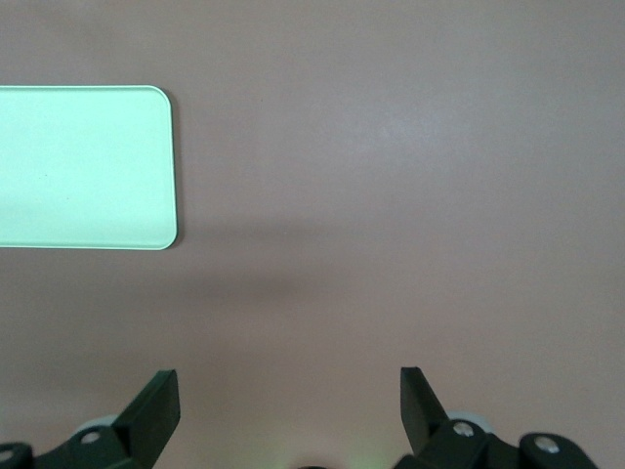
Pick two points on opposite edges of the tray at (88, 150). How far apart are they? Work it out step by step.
True size ≈ 26.6 cm
Edges: (88, 86), (88, 247)
Size in pixels = 247 − 86 = 161 px
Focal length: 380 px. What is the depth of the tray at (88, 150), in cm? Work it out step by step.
Distance = focal length × true size / size in pixels = 380 × 26.6 / 161 = 62.8 cm
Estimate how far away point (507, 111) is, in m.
0.577
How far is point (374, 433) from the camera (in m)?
0.686
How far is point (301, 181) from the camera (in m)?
0.613
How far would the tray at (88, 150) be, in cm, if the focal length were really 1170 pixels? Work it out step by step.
Distance = focal length × true size / size in pixels = 1170 × 26.6 / 161 = 193.3 cm
